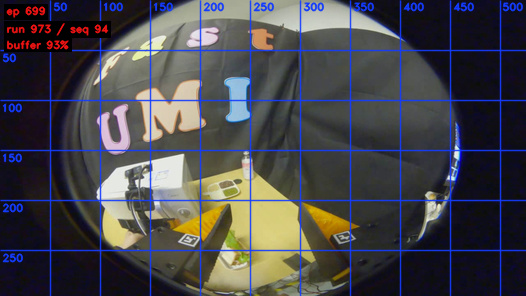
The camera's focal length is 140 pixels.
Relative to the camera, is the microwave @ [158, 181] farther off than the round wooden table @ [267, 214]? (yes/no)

No

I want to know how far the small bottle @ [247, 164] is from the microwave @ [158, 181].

Roughly 478 mm

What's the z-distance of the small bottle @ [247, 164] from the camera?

Roughly 718 mm

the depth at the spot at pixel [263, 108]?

Roughly 798 mm

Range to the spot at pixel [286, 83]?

Roughly 794 mm

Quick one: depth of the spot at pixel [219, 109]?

Roughly 673 mm

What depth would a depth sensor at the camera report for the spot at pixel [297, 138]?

Roughly 929 mm

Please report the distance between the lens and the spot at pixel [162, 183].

Roughly 312 mm

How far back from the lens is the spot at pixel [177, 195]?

Roughly 310 mm

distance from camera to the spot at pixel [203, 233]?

Roughly 78 mm

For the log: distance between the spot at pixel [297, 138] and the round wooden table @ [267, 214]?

Roughly 641 mm

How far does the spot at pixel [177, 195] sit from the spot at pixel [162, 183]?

Roughly 71 mm

